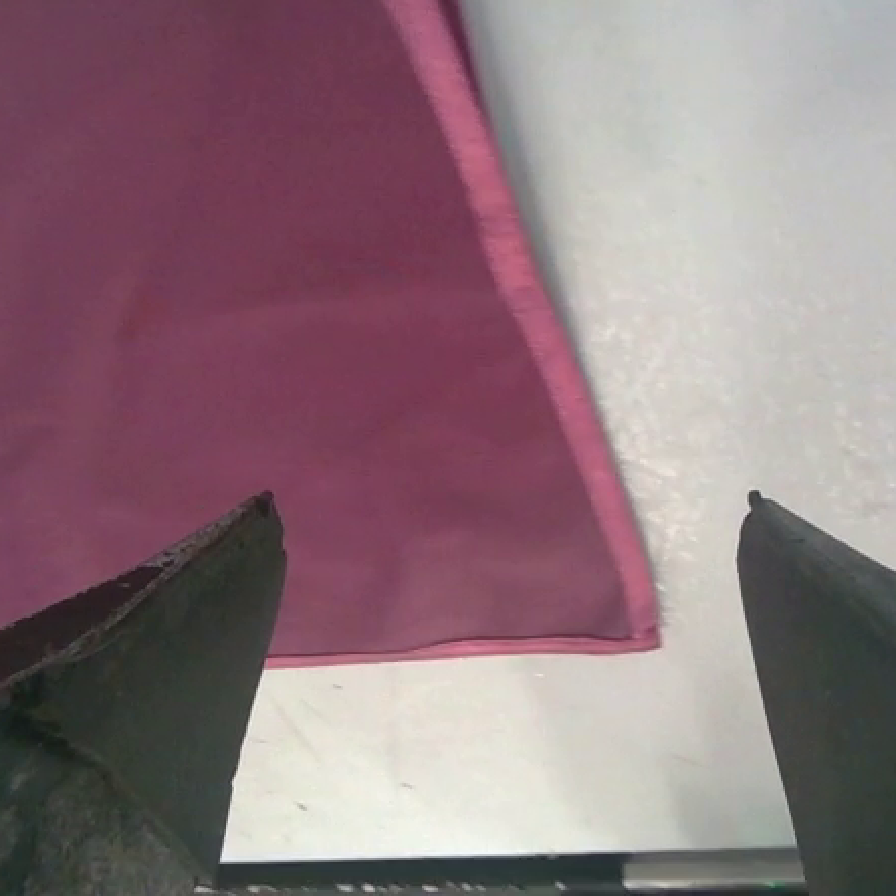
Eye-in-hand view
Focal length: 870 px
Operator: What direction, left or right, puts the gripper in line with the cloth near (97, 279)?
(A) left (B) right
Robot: A
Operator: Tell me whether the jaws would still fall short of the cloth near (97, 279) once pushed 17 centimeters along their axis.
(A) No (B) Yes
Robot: A
